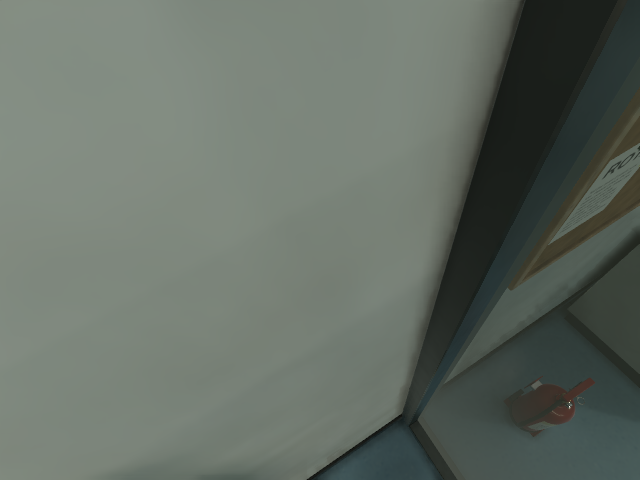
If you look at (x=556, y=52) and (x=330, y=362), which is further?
(x=330, y=362)

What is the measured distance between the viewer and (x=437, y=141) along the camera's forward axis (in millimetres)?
275

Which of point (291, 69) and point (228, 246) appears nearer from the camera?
point (291, 69)

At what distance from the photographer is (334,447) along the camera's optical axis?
1.293 metres

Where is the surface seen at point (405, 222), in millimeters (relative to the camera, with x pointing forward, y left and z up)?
(342, -84, 17)

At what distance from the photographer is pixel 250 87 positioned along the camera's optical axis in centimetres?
16.7

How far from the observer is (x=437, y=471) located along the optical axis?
62.16 inches

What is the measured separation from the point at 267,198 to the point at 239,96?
0.071m

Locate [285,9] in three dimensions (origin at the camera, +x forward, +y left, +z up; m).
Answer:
(0.151, 0.015, 0.099)

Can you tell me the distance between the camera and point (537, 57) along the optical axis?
22.2 cm

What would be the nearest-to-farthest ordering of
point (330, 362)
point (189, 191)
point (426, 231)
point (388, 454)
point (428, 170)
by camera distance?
point (189, 191) → point (428, 170) → point (426, 231) → point (330, 362) → point (388, 454)

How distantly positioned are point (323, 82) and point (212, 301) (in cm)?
17.9

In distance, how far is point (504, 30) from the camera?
0.227 metres

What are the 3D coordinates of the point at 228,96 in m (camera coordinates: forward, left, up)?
(0.165, 0.043, 0.068)

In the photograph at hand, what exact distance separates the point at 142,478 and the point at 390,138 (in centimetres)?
54.1

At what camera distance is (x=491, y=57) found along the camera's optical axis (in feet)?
0.783

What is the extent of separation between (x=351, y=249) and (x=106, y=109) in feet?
0.740

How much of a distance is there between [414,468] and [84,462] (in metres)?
1.670

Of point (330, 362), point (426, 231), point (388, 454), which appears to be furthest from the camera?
point (388, 454)

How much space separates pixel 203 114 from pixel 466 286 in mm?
401

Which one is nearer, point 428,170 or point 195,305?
point 195,305

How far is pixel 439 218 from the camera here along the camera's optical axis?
1.231ft

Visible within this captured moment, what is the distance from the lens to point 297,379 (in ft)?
1.688
